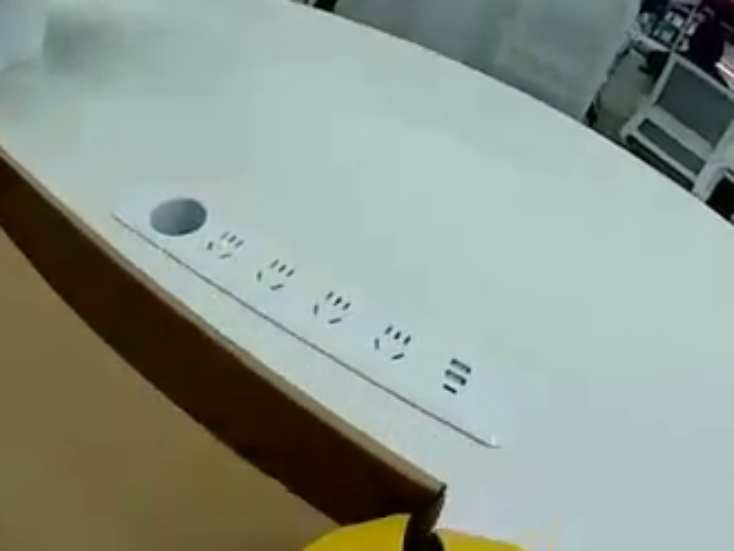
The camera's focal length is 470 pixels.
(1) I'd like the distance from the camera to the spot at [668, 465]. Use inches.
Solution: Close to 9.9 inches.
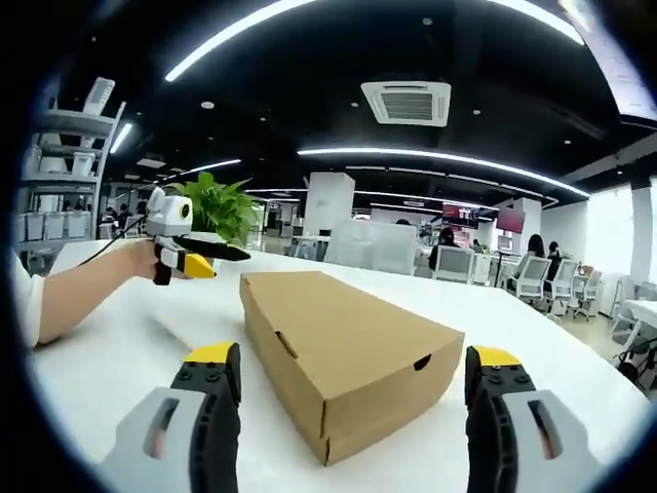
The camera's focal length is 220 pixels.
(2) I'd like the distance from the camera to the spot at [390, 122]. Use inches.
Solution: Close to 98.1 inches.
